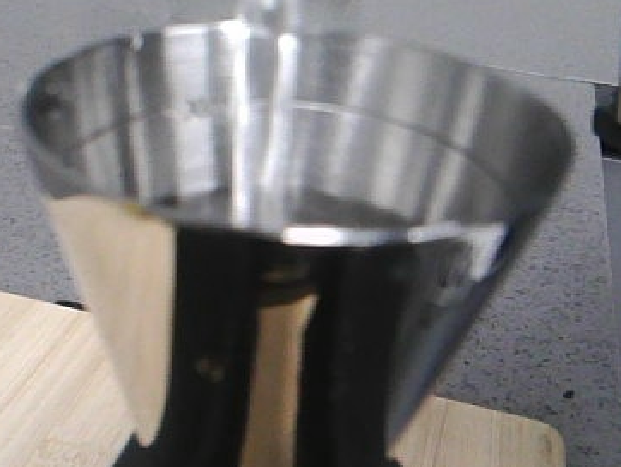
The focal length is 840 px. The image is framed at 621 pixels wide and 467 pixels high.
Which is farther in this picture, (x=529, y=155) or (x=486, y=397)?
(x=486, y=397)

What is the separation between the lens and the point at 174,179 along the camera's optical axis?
0.112 metres

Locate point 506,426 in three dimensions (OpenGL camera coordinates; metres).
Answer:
(0.067, -0.066, -0.296)

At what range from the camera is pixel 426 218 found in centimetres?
10.9

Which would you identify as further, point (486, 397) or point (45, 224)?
point (45, 224)

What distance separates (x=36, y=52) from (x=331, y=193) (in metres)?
0.573

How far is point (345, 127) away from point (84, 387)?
201mm

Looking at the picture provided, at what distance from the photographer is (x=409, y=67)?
11.0 centimetres

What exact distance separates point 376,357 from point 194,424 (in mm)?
17

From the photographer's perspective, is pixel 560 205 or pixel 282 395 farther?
pixel 560 205

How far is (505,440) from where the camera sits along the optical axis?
290mm

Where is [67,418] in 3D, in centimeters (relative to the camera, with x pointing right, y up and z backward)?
(-7.9, -6.0, -27.2)

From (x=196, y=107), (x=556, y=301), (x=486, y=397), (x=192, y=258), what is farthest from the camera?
(x=556, y=301)

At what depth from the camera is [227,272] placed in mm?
60

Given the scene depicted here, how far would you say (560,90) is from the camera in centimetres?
67.6

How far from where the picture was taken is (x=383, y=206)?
0.114 meters

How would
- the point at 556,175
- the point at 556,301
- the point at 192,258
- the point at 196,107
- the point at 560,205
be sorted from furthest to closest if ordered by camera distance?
1. the point at 560,205
2. the point at 556,301
3. the point at 196,107
4. the point at 556,175
5. the point at 192,258

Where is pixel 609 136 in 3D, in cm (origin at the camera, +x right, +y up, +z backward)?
(5.1, 1.7, -14.8)

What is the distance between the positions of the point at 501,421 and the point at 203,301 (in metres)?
0.254

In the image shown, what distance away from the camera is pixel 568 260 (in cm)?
44.1

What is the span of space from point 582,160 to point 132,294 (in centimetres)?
53.0

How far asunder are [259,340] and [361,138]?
56mm

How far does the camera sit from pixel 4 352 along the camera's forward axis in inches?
11.70
